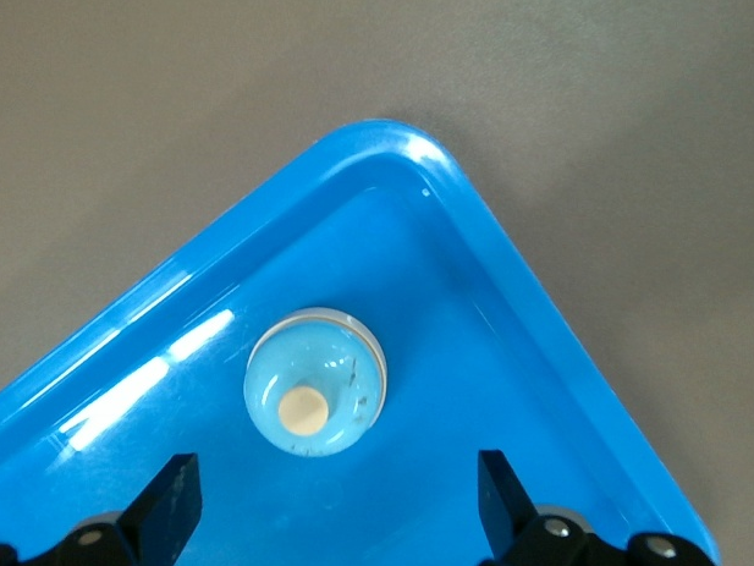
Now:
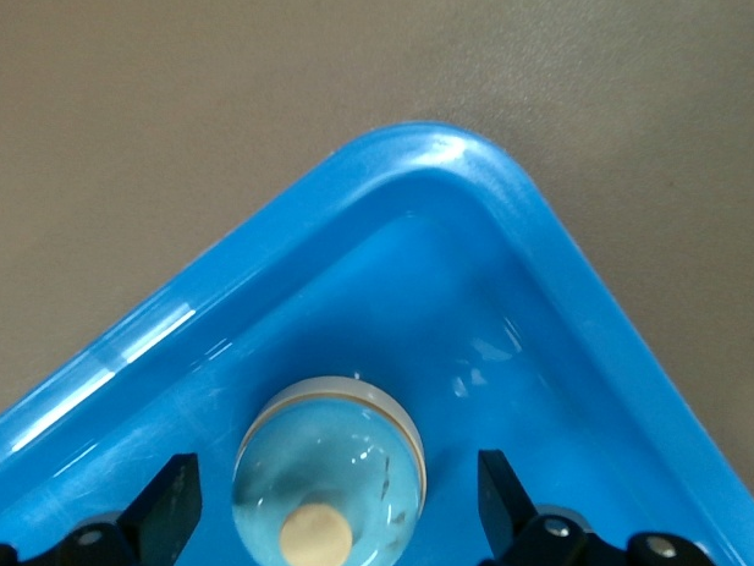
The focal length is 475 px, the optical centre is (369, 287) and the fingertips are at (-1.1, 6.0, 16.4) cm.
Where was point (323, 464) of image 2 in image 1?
[310, 363]
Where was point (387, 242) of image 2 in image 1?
[356, 210]
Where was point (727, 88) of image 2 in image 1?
[613, 94]
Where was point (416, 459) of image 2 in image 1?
[377, 364]
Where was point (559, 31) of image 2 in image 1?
[488, 48]
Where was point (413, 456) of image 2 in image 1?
[375, 362]
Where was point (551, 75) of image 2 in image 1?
[483, 82]
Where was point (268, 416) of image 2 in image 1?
[271, 333]
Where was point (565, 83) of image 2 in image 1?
[493, 88]
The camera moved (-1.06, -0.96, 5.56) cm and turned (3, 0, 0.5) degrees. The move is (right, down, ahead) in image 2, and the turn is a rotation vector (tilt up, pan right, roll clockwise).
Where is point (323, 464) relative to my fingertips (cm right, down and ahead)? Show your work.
Match in image 1: (310, 363)
Lens distortion: small
Corrected for the turn = (310, 363) rotated by (-3, 0, -0.5) degrees = (310, 389)
Parallax in y = 389 − 464 = -75 px
Pixels from centre = 389 − 287 = 102 px
Depth = (focal length × move down − pixels from centre × move ahead) ÷ parallax = (475 × (-0.96) − 102 × 5.56) ÷ (-75) = (-456 − 567.12) ÷ (-75) = -1023.12 ÷ (-75) = 13.6 cm
Right of the camera = (x − centre x) × depth ÷ focal length = (323 − 369) × 13.6 ÷ 475 = -1.3 cm
Down from the camera = (y − centre y) × depth ÷ focal length = (464 − 287) × 13.6 ÷ 475 = 5.1 cm
Offset = (right, down, depth) − fingertips = (-1.3, 5.1, 13.6) − (-1.1, 6.0, 16.4) = (-0.2, -0.9, -2.8) cm
Would closing now pinch that exact spot? maybe
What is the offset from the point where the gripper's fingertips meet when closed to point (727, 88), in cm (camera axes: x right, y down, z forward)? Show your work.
Match in image 1: (613, 94)
Lens distortion: small
Corrected for the turn = (613, 94) rotated by (-3, 0, -0.5) degrees = (607, 120)
Parallax in x = 607 − 727 = -120 px
Pixels from centre = 607 − 369 = 238 px
Depth = (focal length × move right − pixels from centre × move ahead) ÷ parallax = (475 × (-1.06) − 238 × 5.56) ÷ (-120) = (-503.5 − 1323.28) ÷ (-120) = -1826.78 ÷ (-120) = 15.2 cm
Right of the camera ≈ 11.6 cm
Down from the camera ≈ -6.5 cm
Offset = (right, down, depth) − fingertips = (11.6, -6.5, 15.2) − (-1.1, 6.0, 16.4) = (12.7, -12.5, -1.2) cm
Would closing now pinch that exact spot? no
